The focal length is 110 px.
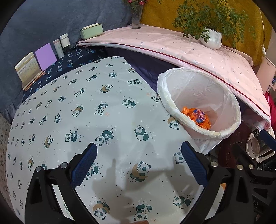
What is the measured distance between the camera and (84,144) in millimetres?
185

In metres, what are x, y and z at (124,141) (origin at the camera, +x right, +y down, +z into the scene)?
(-0.026, 0.054, 0.188)

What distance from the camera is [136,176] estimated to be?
0.488ft

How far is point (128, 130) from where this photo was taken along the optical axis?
20.1 cm

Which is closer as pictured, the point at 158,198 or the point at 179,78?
the point at 158,198

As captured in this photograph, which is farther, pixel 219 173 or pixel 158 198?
pixel 158 198

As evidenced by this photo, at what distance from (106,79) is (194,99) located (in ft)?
1.108

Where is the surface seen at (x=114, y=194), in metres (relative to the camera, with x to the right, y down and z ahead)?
(-0.039, 0.132, 0.130)

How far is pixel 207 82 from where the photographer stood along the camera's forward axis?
1.021 ft

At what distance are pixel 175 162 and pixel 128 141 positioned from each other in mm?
91

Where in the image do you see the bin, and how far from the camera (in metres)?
[203,89], 0.338 metres

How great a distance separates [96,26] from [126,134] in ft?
3.003

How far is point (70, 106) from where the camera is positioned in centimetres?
24.9

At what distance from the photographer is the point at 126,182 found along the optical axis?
0.142 m

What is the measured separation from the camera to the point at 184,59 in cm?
32.7

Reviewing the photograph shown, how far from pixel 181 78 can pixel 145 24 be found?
1.052 m

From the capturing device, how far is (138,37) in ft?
1.782

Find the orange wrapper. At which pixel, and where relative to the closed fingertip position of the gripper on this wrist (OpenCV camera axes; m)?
(198, 117), offset (0.211, -0.016, 0.205)

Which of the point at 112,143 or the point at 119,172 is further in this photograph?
the point at 112,143

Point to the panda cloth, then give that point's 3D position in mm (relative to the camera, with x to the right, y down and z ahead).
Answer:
(96, 110), at (-98, -4, 236)
